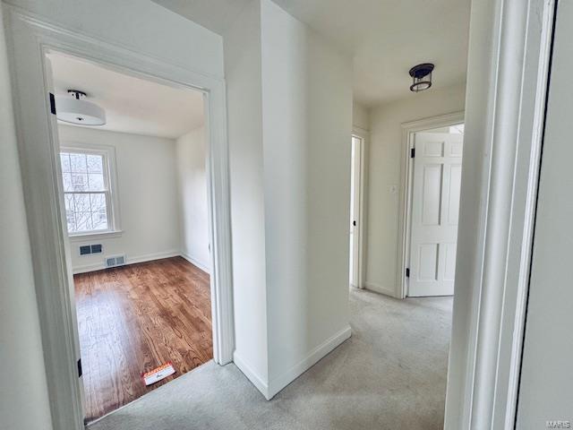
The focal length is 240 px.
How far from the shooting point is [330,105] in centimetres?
174

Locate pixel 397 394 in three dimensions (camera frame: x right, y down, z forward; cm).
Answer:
(72, 116, 152)

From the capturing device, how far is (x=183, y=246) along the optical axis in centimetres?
475

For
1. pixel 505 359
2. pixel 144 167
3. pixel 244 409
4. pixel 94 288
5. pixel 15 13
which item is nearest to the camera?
pixel 505 359

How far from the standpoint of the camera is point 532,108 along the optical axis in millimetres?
383

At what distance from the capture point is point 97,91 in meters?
2.44

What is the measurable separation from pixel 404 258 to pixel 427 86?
179 cm

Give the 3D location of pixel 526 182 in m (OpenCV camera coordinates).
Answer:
(0.41, -0.06, 0.40)

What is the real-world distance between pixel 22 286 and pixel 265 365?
1.27 m

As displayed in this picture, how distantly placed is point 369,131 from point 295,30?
1.77 meters

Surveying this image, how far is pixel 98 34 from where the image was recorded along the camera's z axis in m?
1.17

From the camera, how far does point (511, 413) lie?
446mm

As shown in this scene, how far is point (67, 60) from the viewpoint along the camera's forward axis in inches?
72.9

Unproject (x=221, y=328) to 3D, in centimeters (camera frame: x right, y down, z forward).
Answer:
(-49, 85, 177)

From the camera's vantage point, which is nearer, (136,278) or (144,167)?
(136,278)

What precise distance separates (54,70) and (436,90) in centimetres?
354

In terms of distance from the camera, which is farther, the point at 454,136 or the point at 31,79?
the point at 454,136

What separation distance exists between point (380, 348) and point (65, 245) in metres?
2.27

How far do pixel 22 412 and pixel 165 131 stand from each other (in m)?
4.09

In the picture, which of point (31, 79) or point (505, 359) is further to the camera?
point (31, 79)

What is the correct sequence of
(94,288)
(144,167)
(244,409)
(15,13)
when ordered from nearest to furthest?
(15,13)
(244,409)
(94,288)
(144,167)

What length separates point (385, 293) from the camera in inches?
116

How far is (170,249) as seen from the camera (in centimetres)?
479
